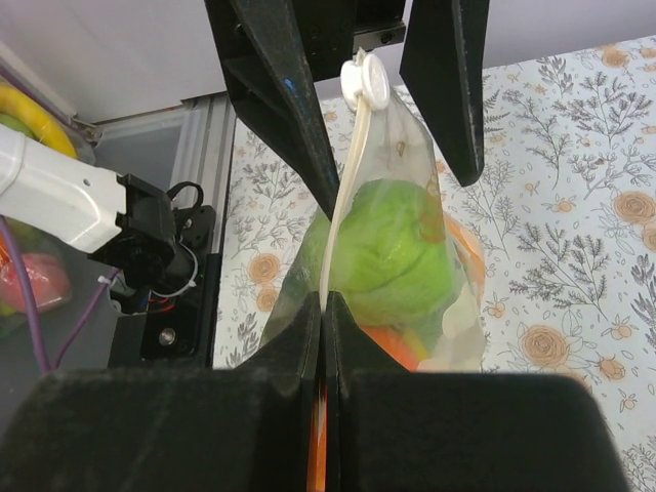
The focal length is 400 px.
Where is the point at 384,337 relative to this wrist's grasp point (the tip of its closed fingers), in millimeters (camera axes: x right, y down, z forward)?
(24, 15, 10)

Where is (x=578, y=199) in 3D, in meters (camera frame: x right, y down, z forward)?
(0.269, -0.055, 0.429)

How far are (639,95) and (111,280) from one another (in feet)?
2.25

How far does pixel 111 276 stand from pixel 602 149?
613mm

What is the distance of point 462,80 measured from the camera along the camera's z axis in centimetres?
14.7

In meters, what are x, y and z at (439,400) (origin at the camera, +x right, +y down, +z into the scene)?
(0.009, 0.012, 0.032)

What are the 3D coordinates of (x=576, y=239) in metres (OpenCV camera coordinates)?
(0.255, -0.011, 0.410)

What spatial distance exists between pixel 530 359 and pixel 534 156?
0.24 metres

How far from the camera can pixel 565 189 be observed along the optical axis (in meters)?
0.44

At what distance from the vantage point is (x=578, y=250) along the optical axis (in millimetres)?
405

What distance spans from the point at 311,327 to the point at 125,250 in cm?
32.8

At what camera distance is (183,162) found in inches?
23.28

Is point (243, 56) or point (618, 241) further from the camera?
point (618, 241)

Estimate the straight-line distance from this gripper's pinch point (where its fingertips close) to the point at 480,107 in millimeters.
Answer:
94

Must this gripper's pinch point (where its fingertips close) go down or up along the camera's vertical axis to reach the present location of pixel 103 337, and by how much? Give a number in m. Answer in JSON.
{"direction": "down", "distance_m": 0.087}

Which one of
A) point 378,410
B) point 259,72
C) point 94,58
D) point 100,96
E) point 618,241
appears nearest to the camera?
point 378,410

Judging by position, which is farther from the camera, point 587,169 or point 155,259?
point 587,169

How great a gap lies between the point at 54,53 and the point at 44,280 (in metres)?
0.33

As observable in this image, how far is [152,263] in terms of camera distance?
0.40 meters

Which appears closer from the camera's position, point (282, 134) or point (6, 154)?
point (282, 134)

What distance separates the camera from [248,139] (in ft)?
1.90

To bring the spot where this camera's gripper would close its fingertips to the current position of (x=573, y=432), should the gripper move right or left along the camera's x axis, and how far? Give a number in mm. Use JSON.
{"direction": "right", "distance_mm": 20}

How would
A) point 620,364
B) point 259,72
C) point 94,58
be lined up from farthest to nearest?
point 94,58, point 620,364, point 259,72

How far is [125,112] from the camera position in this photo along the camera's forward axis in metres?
0.66

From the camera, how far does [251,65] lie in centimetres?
16.2

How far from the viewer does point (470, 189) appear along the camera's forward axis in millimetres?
464

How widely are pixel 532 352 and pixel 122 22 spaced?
627 mm
